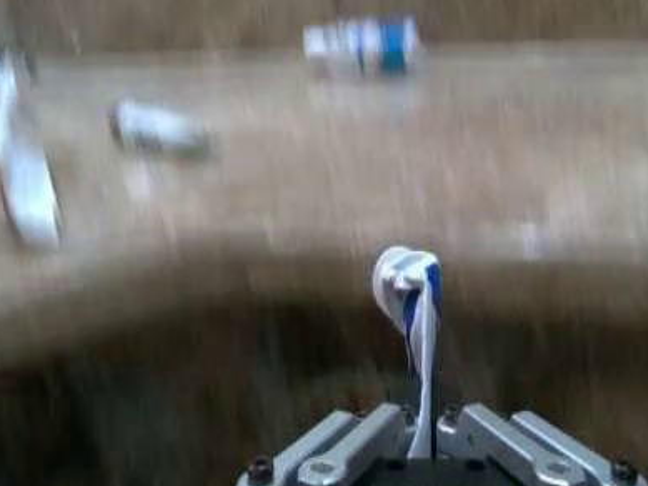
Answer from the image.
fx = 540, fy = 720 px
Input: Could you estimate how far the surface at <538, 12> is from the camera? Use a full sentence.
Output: The distance from the camera to the surface at <538, 12> is 602mm.
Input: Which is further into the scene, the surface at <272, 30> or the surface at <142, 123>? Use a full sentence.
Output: Of the surface at <272, 30> and the surface at <142, 123>, the one farther from the camera is the surface at <272, 30>.
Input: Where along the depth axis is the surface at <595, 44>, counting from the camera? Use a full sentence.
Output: Seen from the camera, the surface at <595, 44> lies at a depth of 590mm.
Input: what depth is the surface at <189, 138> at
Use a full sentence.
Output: Looking through the camera, the surface at <189, 138> is about 485mm away.
